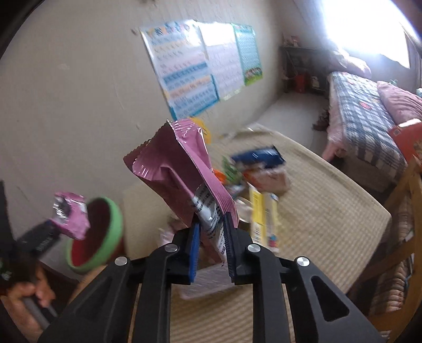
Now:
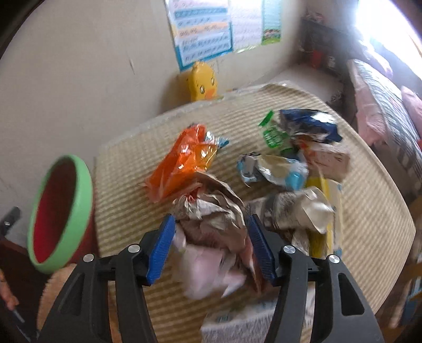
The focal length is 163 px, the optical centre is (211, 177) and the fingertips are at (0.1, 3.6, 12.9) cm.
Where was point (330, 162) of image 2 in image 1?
[268, 181]
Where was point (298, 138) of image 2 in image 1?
[243, 171]
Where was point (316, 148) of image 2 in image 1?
[255, 174]
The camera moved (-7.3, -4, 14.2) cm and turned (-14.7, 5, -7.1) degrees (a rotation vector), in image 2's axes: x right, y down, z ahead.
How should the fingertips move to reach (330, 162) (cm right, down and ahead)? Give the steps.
In image 1: (268, 181)
Lens distortion: too large to triangulate
Estimated depth ≈ 17.9 cm
Right of the camera ≈ 16.5 cm
Down from the camera ≈ -2.1 cm
From the fingertips = (right, down, depth) − fingertips = (16.5, -2.1, 17.9) − (0.1, 3.6, 12.9) = (16.4, -5.7, 5.0) cm
Between the fingers? no
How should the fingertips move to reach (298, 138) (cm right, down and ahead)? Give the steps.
In image 1: (243, 171)
Lens distortion: too large to triangulate
Estimated depth ≈ 19.8 cm
Right of the camera ≈ 12.2 cm
Down from the camera ≈ -5.4 cm
From the fingertips = (right, down, depth) − fingertips = (12.2, -5.4, 19.8) − (0.1, 3.6, 12.9) = (12.1, -9.0, 6.9) cm
Between the fingers? no
